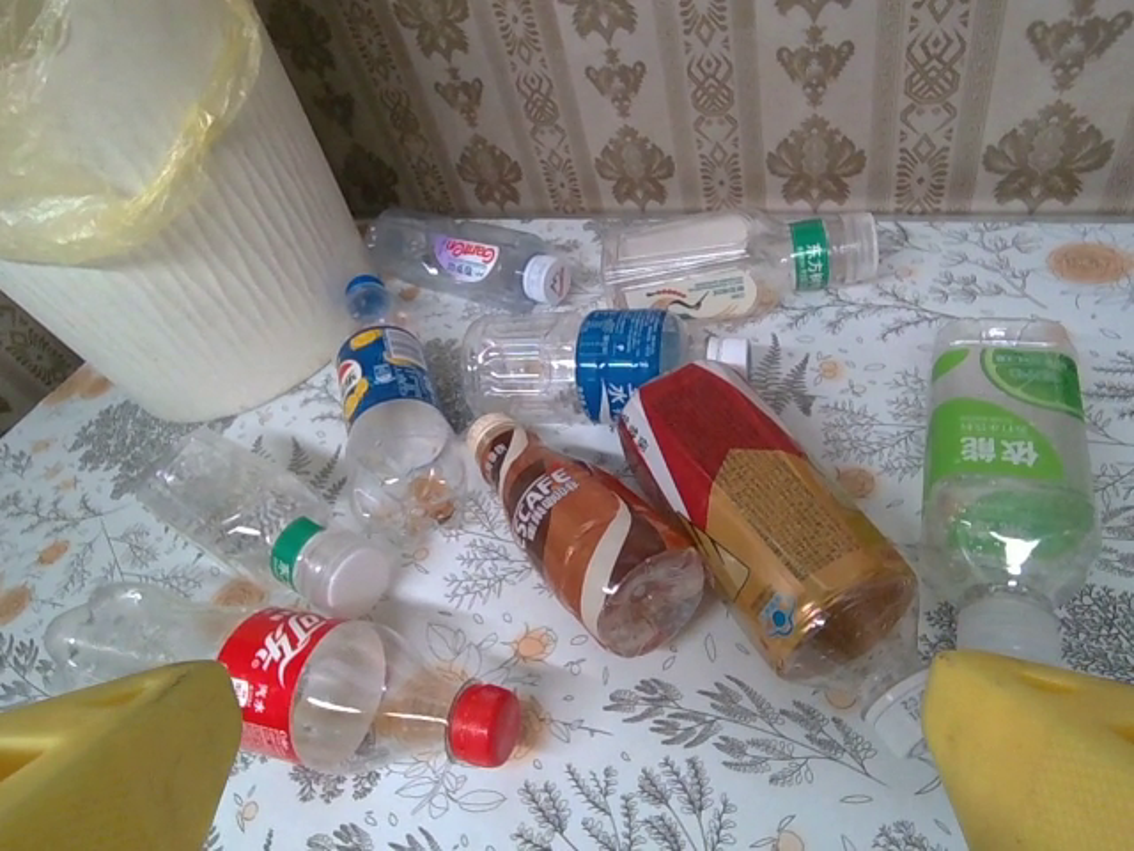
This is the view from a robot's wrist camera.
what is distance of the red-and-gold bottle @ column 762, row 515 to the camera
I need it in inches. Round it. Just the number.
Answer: 11
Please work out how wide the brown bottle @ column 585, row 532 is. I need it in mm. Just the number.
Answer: 53
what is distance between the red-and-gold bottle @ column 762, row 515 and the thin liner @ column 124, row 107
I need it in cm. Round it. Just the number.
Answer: 37
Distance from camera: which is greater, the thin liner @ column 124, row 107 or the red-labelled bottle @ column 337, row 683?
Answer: thin liner
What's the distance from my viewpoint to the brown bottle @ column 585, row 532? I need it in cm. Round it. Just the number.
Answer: 29
